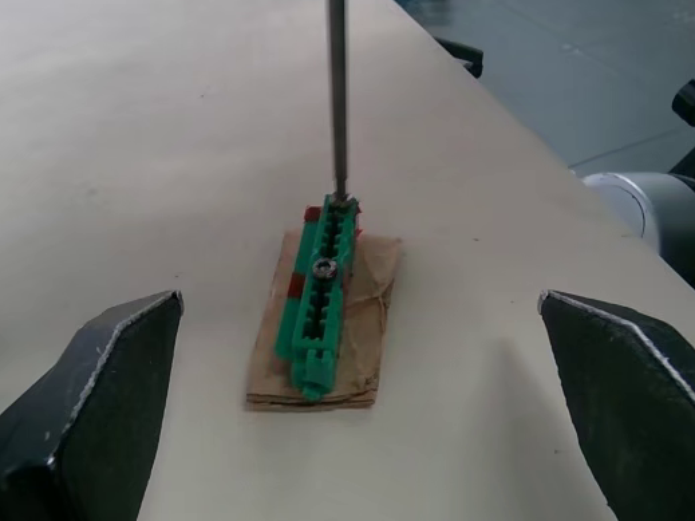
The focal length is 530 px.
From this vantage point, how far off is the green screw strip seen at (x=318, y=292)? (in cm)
11.4 cm
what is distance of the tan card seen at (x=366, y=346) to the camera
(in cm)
11.5 cm
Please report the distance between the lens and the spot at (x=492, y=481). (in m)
0.096 m
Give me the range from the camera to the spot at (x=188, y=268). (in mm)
132 mm
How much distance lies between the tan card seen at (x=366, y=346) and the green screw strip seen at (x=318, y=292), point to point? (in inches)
0.6 in
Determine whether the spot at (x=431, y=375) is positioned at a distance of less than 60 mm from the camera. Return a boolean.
False
